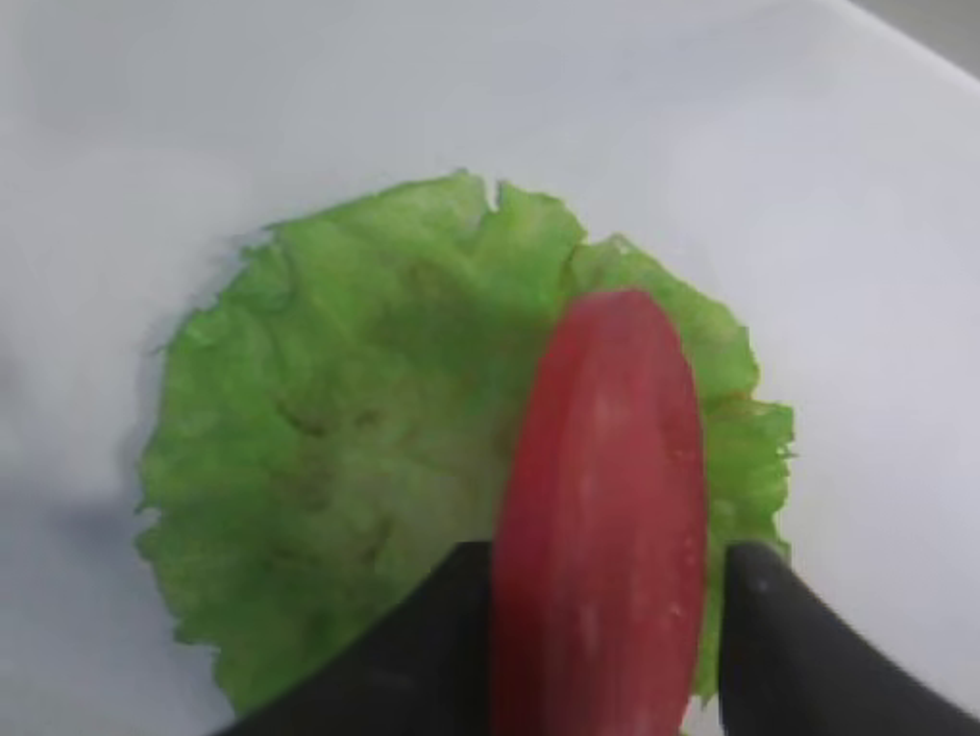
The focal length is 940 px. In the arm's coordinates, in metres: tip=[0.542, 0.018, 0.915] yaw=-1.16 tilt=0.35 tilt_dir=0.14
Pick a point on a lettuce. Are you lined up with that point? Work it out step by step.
Lettuce: at (329, 489)
Spot straight below the gripper: (617, 613)
Gap right in the image ≈ -0.047 m
Gap up in the image ≈ 0.011 m
Image right, in the arm's axes = (cos(yaw), sin(yaw)) = (cos(-1.16), sin(-1.16)) = (0.399, -0.917)
Image up, in the arm's axes = (-sin(yaw), cos(yaw)) = (0.917, 0.399)
Move = gap right × image right + gap up × image up = -0.047 × (0.399, -0.917) + 0.011 × (0.917, 0.399) = (-0.009, 0.047) m
Target = tip + move = (0.542, 0.018) + (-0.009, 0.047) = (0.533, 0.065) m
Distance to move = √((-0.009)² + 0.047²) = 0.048 m
Lined up (within 0.02 m)? 0.048 ≥ 0.02, so no
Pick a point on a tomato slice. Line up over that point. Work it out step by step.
Tomato slice: at (600, 652)
Spot straight below the gripper: (617, 613)
Gap right in the image ≈ -0.003 m
Gap up in the image ≈ 0.000 m
Image right, in the arm's axes = (cos(yaw), sin(yaw)) = (cos(-1.16), sin(-1.16)) = (0.399, -0.917)
Image up, in the arm's axes = (-sin(yaw), cos(yaw)) = (0.917, 0.399)
Move = gap right × image right + gap up × image up = -0.003 × (0.399, -0.917) + 0.000 × (0.917, 0.399) = (-0.001, 0.003) m
Target = tip + move = (0.542, 0.018) + (-0.001, 0.003) = (0.541, 0.021) m
Distance to move = √((-0.001)² + 0.003²) = 0.003 m
Lined up already (within 0.02 m)? 0.003 < 0.02, so yes
